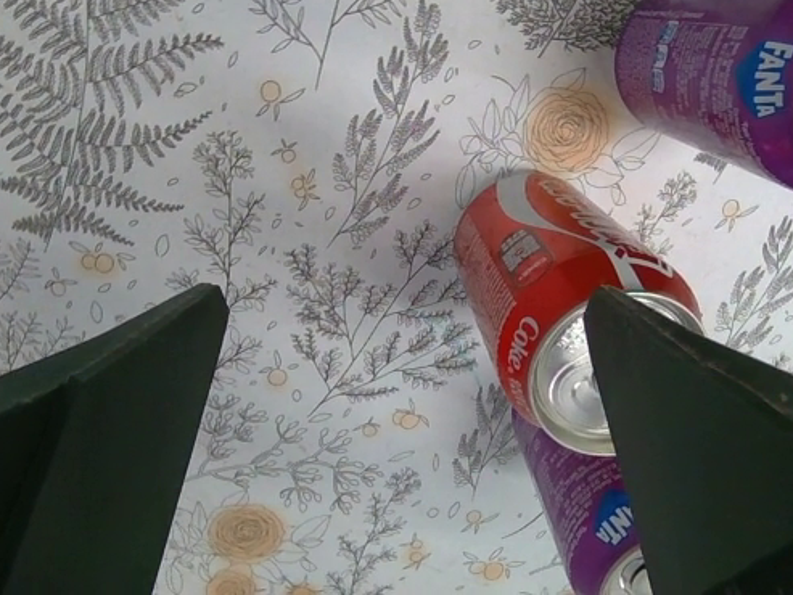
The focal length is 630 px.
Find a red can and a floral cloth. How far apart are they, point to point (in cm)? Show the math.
Red can: pixel (538, 248), depth ≈ 20.0 cm
Floral cloth: pixel (238, 57), depth ≈ 25.0 cm
Offset across the image ≈ 13.3 cm
Depth offset = 25.0 - 20.0 = 5.0 cm
Total distance = √(offset across the image² + depth offset²) = √(13.3² + 5.0²) = 14.2 cm
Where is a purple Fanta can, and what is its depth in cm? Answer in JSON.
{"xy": [792, 73], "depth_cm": 16.0}
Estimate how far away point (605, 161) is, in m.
0.279
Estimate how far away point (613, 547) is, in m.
0.207
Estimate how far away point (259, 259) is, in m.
0.278
